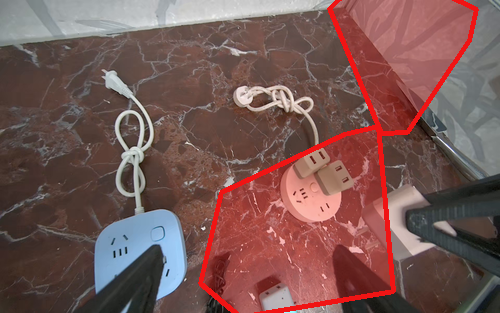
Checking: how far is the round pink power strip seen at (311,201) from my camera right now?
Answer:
28.6 centimetres.
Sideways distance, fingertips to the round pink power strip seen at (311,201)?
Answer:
10.5 centimetres to the right.
